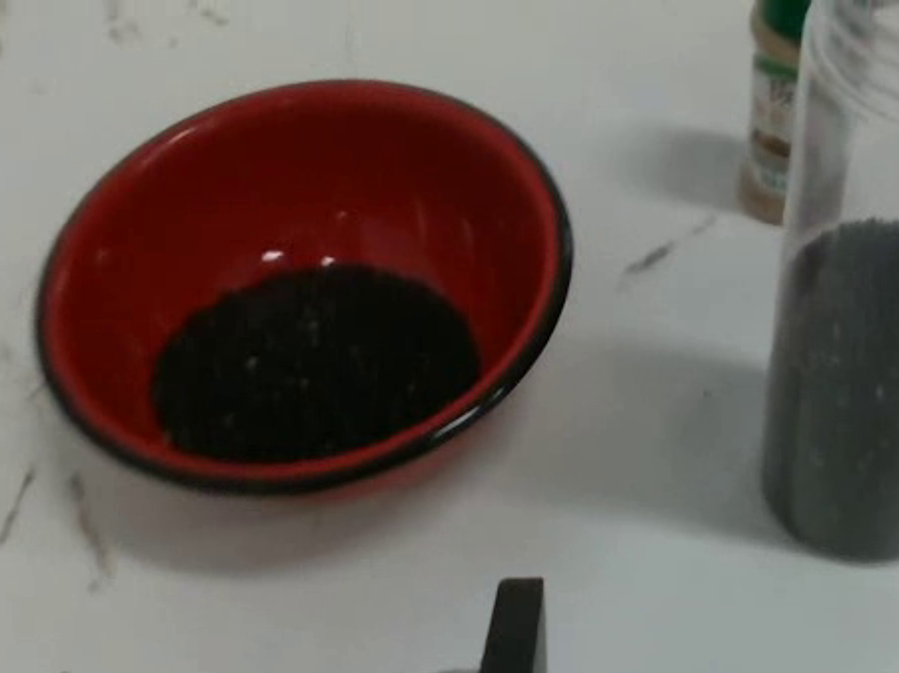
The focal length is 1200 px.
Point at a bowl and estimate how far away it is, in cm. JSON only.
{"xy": [304, 282], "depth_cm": 41.1}
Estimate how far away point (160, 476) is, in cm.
31.7
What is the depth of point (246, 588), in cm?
36.6
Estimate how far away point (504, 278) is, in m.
0.391
